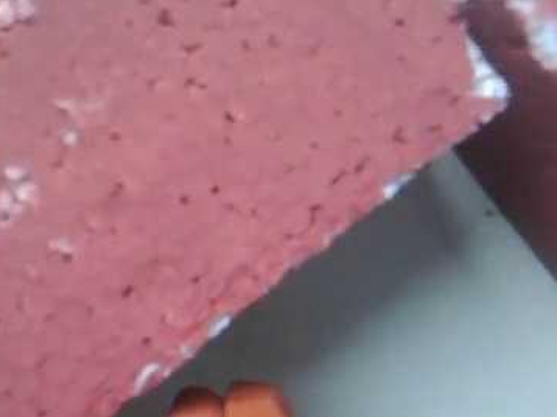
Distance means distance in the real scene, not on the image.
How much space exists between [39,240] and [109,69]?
0.93 inches

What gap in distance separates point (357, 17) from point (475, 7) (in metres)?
0.023

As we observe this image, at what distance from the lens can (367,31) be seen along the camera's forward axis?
100 mm

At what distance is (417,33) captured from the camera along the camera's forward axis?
0.329 feet

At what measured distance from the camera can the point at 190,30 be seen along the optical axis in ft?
0.324

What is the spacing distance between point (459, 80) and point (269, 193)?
28 millimetres

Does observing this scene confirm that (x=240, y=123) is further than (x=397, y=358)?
No

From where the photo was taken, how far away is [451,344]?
0.151 metres

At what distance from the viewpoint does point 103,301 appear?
0.097 meters

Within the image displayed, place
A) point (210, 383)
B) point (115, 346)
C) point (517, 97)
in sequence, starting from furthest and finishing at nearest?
point (210, 383) > point (517, 97) > point (115, 346)

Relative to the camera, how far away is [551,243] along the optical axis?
0.469ft

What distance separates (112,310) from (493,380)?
86mm

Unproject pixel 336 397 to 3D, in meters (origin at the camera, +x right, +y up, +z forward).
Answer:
(0.011, -0.037, 0.148)

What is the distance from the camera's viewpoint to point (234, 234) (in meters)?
0.098

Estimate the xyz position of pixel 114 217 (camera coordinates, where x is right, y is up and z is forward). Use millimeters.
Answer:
(-21, -1, 97)

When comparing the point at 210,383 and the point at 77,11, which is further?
the point at 210,383

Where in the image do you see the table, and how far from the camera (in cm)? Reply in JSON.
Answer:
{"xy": [467, 414], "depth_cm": 15.0}

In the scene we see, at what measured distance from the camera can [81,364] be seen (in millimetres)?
96
